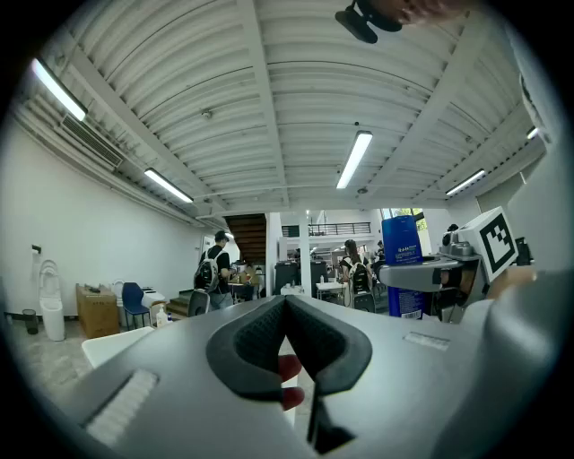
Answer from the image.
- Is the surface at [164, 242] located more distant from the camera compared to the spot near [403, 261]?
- yes
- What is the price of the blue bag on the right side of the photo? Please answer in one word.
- Unknown
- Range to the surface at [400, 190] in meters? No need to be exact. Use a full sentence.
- The z-distance from the camera to the surface at [400, 190] is 2.9 m.
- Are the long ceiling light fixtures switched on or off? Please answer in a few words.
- They are switched on.
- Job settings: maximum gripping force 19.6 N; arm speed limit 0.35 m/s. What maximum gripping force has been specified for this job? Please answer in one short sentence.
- The maximum gripping force is 19.6 N.
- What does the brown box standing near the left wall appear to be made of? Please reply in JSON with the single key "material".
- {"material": "cardboard"}
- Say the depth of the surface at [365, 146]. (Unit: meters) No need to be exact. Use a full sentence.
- The estimated depth of the surface at [365, 146] from the camera is 1.4 m.
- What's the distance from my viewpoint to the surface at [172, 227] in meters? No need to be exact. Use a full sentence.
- In camera coordinates, the surface at [172, 227] has a depth of 3.3 m.
